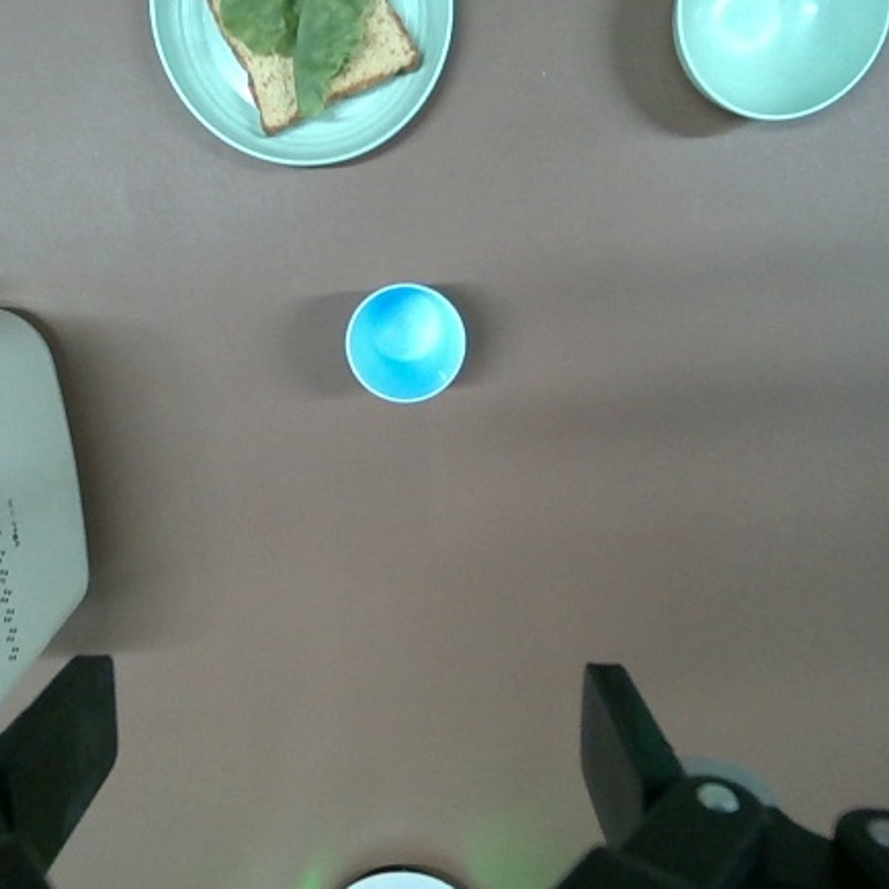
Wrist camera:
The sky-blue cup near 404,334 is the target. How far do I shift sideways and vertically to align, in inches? right: 0.5 / up: 3.0
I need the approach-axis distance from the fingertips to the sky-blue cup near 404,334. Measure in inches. 16.9
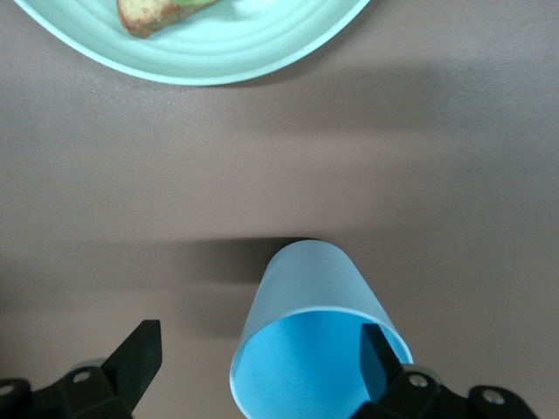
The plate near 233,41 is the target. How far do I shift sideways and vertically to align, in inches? left: 0.5 / up: 5.7
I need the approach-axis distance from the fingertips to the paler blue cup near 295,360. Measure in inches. 1.0
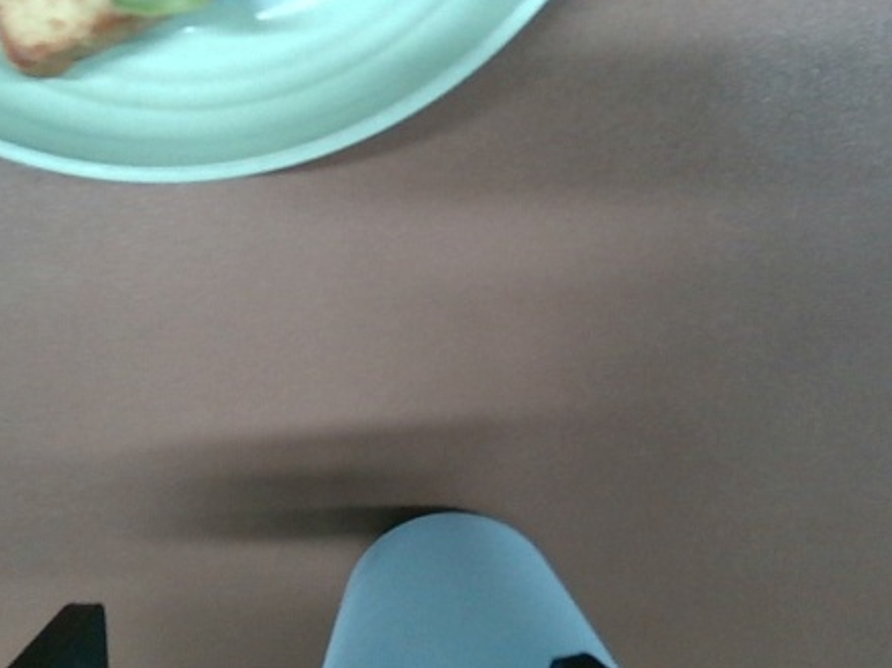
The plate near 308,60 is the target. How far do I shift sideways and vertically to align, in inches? left: 0.3 / up: 4.9
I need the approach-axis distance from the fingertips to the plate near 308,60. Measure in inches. 0.6
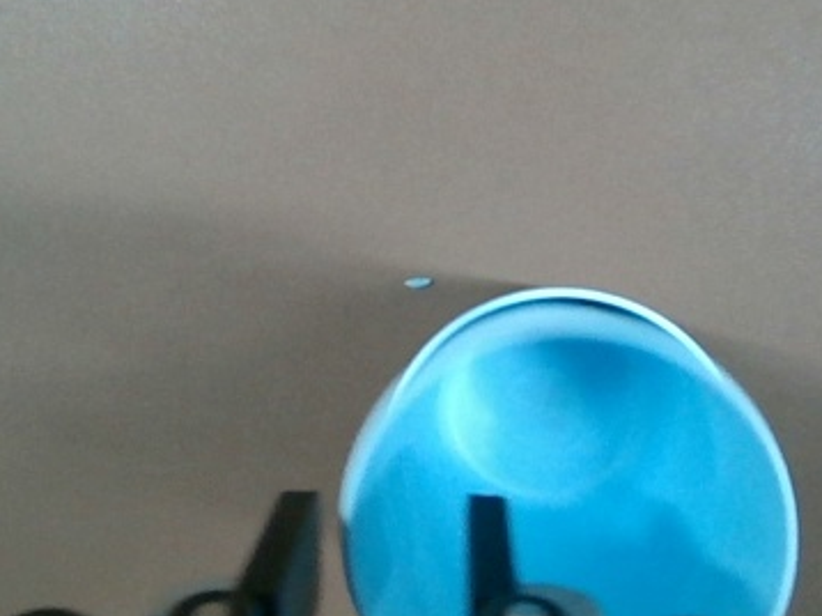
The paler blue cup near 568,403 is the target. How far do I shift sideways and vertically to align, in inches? right: 1.8 / up: 0.3
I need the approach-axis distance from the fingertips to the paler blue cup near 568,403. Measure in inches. 3.5
